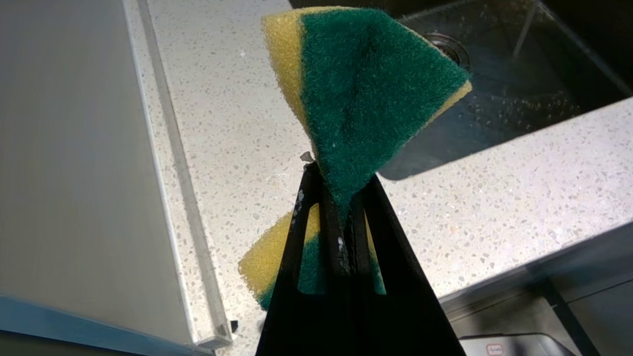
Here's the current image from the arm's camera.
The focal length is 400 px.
distance the spot at 175,166 to the spot at 241,152 (m) = 0.060
camera range to the spot at 425,241 (m) = 0.312
Euclidean the spot at 249,177–the spot at 533,143 (m) = 0.252
true distance the spot at 425,241 to the spot at 600,219 (m) = 0.139
the spot at 175,166 distance from lens (m) = 0.329
